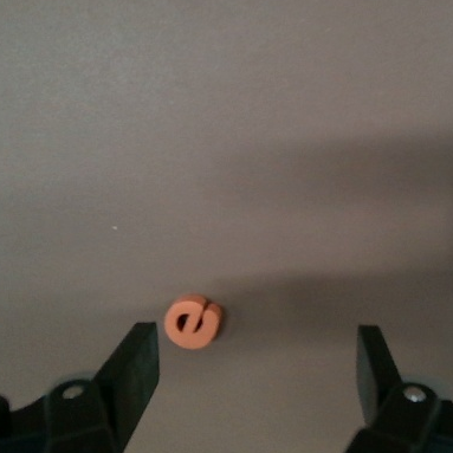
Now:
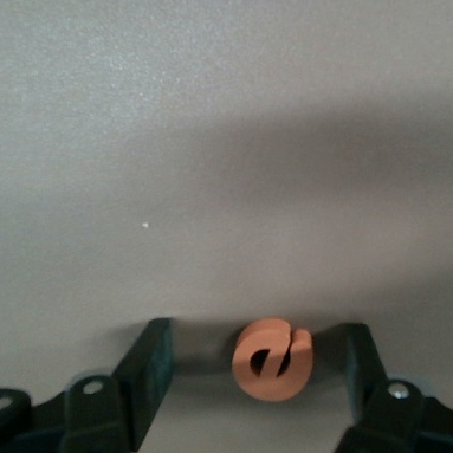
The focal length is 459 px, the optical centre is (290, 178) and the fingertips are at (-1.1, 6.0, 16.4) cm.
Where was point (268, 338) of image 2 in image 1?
[189, 307]
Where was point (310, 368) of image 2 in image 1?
[216, 327]
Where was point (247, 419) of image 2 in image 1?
[174, 360]
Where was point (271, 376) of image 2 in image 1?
[189, 332]
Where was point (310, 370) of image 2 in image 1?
[216, 329]
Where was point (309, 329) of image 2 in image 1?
[220, 301]
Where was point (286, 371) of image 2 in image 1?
[200, 329]
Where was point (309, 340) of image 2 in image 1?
[217, 308]
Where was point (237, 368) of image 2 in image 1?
[167, 325]
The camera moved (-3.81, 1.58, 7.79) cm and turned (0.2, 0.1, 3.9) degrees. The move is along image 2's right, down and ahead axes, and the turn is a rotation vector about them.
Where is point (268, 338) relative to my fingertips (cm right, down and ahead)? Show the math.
Same point in image 1: (189, 307)
Lens distortion: small
With the camera's turn undone = (189, 307) rotated by (-0.2, -0.1, -3.9) degrees = (197, 315)
Disparity in x = 197 - 268 = -71 px
Pixels from centre = 197 - 290 = -93 px
Depth = (focal length * move right - pixels from centre * move ahead) / disparity = (459 * (-3.81) - (-93) * 7.79) / (-71) = (-1748.79 - (-724.47)) / (-71) = -1024.32 / (-71) = 14.4 cm
Right of the camera = (x - centre x) * depth / focal length = (268 - 290) * 14.4 / 459 = -0.7 cm
Down from the camera = (y - centre y) * depth / focal length = (338 - 178) * 14.4 / 459 = 5.0 cm
Offset = (right, down, depth) - fingertips = (-0.7, 5.0, 14.4) - (-1.1, 6.0, 16.4) = (0.4, -1.0, -2.0) cm
Between the fingers? maybe
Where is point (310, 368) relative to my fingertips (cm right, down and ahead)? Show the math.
Same point in image 1: (216, 327)
Lens distortion: small
With the camera's turn undone = (216, 327) rotated by (-0.2, -0.1, -3.9) degrees = (225, 334)
Disparity in x = 225 - 310 = -85 px
Pixels from centre = 225 - 290 = -65 px
Depth = (focal length * move right - pixels from centre * move ahead) / disparity = (459 * (-3.81) - (-65) * 7.79) / (-85) = (-1748.79 - (-506.35)) / (-85) = -1242.44 / (-85) = 14.6 cm
Right of the camera = (x - centre x) * depth / focal length = (310 - 290) * 14.6 / 459 = 0.6 cm
Down from the camera = (y - centre y) * depth / focal length = (368 - 178) * 14.6 / 459 = 6.0 cm
Offset = (right, down, depth) - fingertips = (0.6, 6.0, 14.6) - (-1.1, 6.0, 16.4) = (1.7, 0.0, -1.8) cm
Between the fingers? yes
